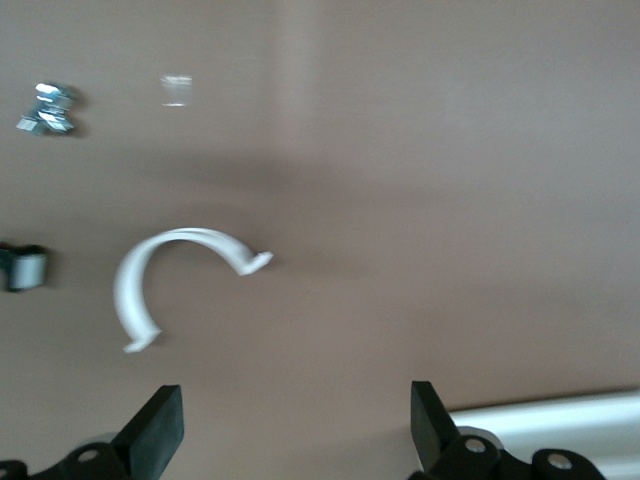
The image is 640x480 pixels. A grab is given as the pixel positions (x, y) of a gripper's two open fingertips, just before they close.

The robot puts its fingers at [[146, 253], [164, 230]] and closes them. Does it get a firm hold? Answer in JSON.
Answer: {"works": false, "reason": "too_narrow"}

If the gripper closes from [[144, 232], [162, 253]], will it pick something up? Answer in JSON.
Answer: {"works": true}

